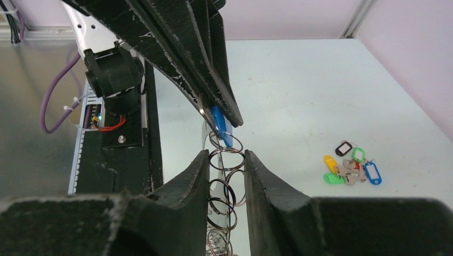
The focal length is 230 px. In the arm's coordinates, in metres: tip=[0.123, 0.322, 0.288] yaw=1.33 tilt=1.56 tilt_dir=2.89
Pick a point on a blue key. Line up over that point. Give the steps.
Blue key: at (218, 120)
Going straight down, the gripper lands at: (206, 246)
Gap right in the picture ≈ -0.009 m (as if seen from straight overhead; perspective puts the point's pixel right of the landing spot)
Gap up in the picture ≈ 0.006 m
Picture right, in the arm's axes = (cos(yaw), sin(yaw)) = (cos(1.33), sin(1.33)) = (0.238, 0.971)
Picture up, in the arm's axes = (-sin(yaw), cos(yaw)) = (-0.971, 0.238)
Move = gap right × picture right + gap up × picture up = -0.009 × (0.238, 0.971) + 0.006 × (-0.971, 0.238) = (-0.008, -0.007) m
New position = tip + move = (0.123, 0.322) + (-0.008, -0.007) = (0.115, 0.315) m
Distance to move = √((-0.008)² + (-0.007)²) = 0.011 m
Already lined up (within 0.02 m)? 0.011 < 0.02, so yes
